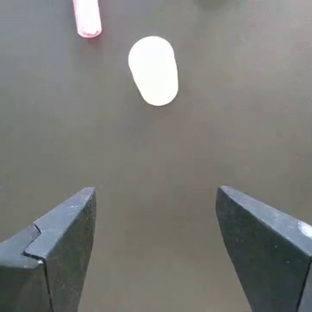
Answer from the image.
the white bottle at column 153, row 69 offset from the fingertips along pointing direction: 4 inches
